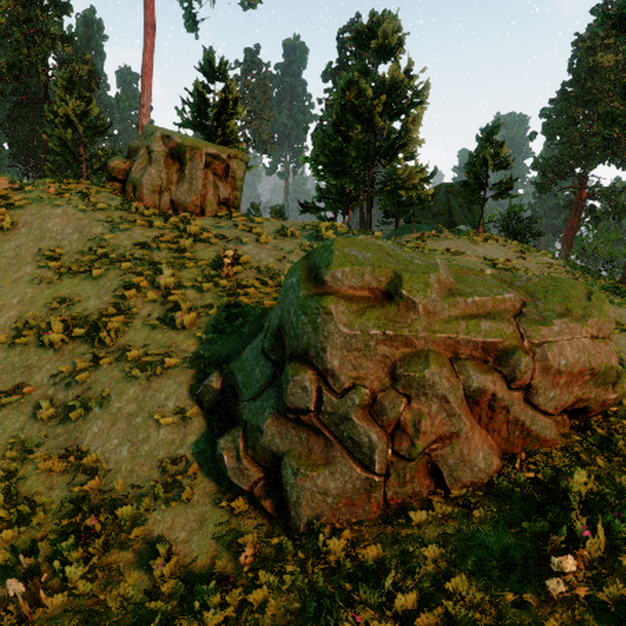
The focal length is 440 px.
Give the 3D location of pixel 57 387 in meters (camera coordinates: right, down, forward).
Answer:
(-4.80, 1.41, 7.79)

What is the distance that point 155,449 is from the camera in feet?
22.6

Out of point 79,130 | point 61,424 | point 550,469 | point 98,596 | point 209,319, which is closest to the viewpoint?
point 98,596

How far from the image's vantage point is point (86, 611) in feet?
16.0

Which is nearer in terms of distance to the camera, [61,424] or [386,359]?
[386,359]

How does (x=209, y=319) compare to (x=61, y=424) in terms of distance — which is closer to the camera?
(x=61, y=424)

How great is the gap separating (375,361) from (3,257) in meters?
9.74

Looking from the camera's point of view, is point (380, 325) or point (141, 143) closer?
point (380, 325)

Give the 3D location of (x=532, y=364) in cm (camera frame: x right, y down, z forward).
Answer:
(284, 71, 601)

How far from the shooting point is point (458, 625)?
461 centimetres

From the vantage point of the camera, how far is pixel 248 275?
36.3ft

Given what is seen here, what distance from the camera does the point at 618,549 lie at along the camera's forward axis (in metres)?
5.15

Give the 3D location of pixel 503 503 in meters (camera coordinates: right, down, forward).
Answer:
(2.51, 2.55, 5.84)

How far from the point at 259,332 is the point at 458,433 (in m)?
4.00

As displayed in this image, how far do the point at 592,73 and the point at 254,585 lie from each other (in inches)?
3092

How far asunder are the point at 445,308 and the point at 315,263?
1922 mm

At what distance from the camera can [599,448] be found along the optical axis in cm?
681

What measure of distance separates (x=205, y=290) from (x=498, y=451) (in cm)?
671

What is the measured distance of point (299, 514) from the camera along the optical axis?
5645 mm

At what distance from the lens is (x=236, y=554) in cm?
567

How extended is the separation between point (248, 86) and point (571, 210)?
180 ft

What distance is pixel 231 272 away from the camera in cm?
1053

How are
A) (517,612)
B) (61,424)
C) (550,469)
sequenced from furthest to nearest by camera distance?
(61,424) → (550,469) → (517,612)
